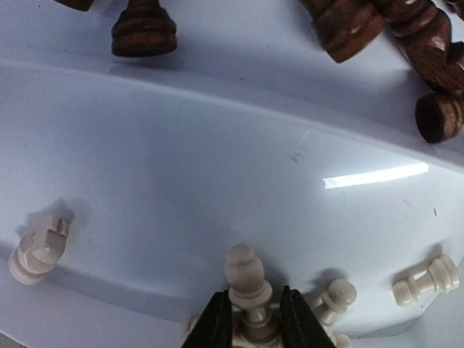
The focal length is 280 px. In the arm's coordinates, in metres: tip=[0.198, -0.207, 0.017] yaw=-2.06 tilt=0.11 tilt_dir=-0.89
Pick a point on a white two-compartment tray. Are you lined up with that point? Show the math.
White two-compartment tray: at (181, 155)
Going straight down, the gripper lands at: (257, 302)
Offset right in the image ≈ -0.021 m
Offset up in the image ≈ 0.057 m
Image right, in the arm's axes = (cos(yaw), sin(yaw)) = (cos(-2.06), sin(-2.06)) = (-0.470, -0.883)
Image up, in the arm's axes = (-sin(yaw), cos(yaw)) = (0.883, -0.470)
Move = offset right · image right + offset up · image up = -0.021 · (-0.470, -0.883) + 0.057 · (0.883, -0.470) = (0.060, -0.008) m
New position = tip + move = (0.198, -0.207) + (0.060, -0.008) = (0.258, -0.215) m
Distance to move = √(0.060² + (-0.008)²) = 0.061 m
Lined up (within 0.02 m)? 0.061 ≥ 0.02, so no
